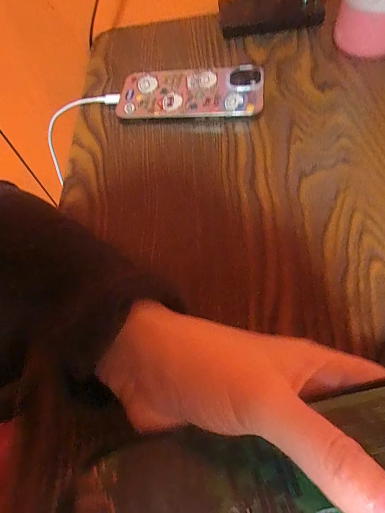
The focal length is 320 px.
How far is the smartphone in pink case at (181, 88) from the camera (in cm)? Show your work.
Opposite edges: (120, 93), (263, 92)
Real size ≈ 13.8 cm
Apparent size = √((263 − 120)² + (93 − 92)²) = 143 px
Distance = focal length × real size ÷ apparent size = 320 × 13.8 ÷ 143 = 30.9 cm
